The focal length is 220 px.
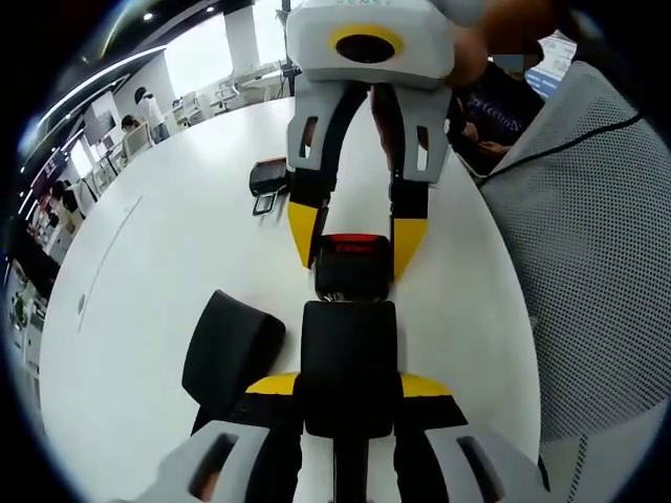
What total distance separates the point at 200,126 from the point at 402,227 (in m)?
0.717

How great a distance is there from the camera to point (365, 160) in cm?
25.5

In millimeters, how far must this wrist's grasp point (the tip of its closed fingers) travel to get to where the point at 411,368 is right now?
41

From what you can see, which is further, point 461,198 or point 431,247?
point 461,198

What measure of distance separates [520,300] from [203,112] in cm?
445.9

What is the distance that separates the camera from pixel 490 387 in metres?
0.116

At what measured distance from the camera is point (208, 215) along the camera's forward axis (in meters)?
0.219

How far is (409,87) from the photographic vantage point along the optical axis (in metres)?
0.091

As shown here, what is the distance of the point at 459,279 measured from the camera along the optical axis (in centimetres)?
16.3

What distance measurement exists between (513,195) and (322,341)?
230 mm

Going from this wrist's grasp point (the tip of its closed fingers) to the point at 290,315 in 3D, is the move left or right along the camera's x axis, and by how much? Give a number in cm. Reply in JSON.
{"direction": "left", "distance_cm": 4.4}

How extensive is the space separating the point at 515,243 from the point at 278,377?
0.228 metres

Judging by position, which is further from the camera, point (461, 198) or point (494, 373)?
point (461, 198)

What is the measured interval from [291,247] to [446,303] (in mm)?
133

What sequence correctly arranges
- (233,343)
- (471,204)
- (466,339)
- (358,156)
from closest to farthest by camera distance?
1. (233,343)
2. (466,339)
3. (471,204)
4. (358,156)

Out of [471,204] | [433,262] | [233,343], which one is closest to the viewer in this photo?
[233,343]

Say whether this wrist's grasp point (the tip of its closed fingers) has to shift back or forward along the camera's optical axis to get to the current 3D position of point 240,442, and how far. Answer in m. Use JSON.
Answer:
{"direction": "back", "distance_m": 0.070}

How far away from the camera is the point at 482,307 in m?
0.149

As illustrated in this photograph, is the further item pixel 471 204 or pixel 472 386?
pixel 471 204

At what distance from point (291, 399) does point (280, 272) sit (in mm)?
110

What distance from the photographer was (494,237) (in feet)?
0.607

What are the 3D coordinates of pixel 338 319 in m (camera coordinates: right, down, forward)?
(-0.005, 0.025, 0.110)

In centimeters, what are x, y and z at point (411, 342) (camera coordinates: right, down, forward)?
(4.3, 4.9, 14.0)

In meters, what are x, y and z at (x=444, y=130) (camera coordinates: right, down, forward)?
(0.056, -0.081, 0.103)

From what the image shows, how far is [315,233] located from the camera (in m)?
0.149

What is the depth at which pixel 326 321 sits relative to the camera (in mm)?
110

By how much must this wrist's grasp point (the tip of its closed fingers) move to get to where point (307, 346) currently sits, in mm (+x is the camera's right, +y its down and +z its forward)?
(-23, -20, -10)
